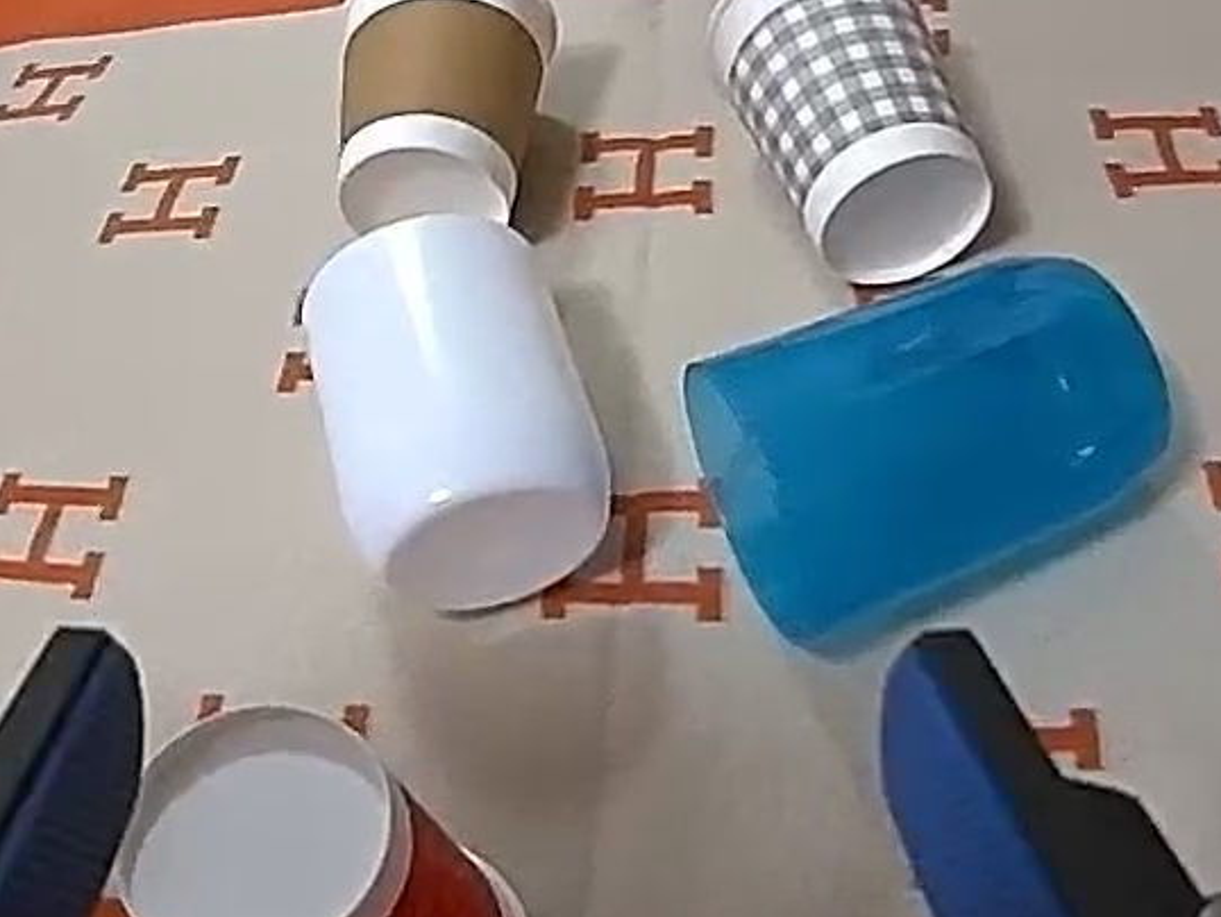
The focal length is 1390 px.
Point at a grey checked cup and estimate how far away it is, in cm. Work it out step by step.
Position in the image: (849, 112)
Opposite edges: (759, 152), (944, 76)
Size in pixels = √((944 − 759)² + (152 − 76)²) = 200 px
Physical size ≈ 5.7 cm
Depth = focal length × physical size / size in pixels = 1390 × 5.7 / 200 = 39.6 cm
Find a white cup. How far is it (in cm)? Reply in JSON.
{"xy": [464, 407], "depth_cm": 32.4}
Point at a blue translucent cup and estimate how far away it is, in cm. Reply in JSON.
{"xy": [929, 441], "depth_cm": 28.9}
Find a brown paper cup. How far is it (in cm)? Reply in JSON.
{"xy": [441, 89], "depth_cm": 41.8}
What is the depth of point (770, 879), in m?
0.276
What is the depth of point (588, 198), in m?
0.449
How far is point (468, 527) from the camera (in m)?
0.315
